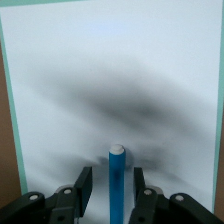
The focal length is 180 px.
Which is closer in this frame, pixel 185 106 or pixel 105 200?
pixel 185 106

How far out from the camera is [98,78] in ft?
0.603

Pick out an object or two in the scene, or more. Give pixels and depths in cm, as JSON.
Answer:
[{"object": "white clipboard", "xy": [115, 70], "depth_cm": 18.0}, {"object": "blue marker", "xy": [116, 182], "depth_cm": 18.4}]

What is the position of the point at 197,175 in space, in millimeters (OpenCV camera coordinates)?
(92, 68, 186)

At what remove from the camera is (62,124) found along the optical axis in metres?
0.198

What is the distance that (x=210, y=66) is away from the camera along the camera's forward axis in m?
0.166

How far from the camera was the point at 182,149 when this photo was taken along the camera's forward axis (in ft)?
0.602

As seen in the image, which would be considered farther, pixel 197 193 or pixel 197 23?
pixel 197 193

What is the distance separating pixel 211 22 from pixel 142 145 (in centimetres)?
13.5

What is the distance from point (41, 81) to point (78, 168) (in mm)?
101

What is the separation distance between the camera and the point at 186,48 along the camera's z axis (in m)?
0.167

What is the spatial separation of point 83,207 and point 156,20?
0.170 m

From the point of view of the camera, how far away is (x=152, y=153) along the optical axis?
0.189m

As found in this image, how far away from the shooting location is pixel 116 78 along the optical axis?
0.181 metres

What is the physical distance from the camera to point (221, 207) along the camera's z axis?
190 mm

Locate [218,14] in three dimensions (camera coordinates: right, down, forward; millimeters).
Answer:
(97, -90, 158)

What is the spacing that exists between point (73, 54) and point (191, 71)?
11.8cm

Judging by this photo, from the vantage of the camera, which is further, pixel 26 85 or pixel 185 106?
pixel 26 85
